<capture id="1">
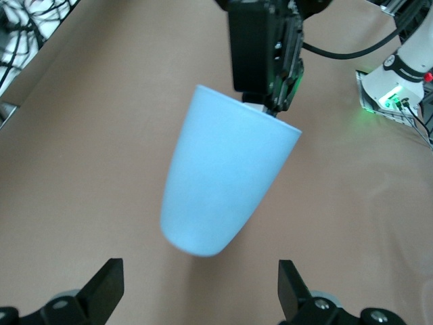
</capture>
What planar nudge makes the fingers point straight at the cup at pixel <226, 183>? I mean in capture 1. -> 1.7 cm to the right; 4.1 cm up.
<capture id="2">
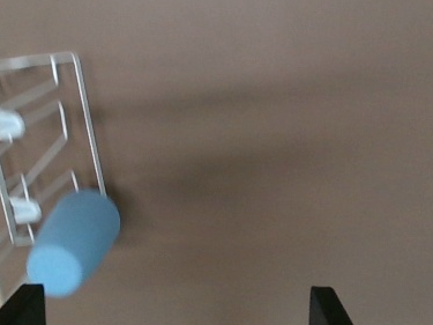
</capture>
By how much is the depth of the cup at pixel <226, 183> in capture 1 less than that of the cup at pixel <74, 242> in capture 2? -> 20.9 cm.
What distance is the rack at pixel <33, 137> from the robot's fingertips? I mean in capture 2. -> 43.0 cm.
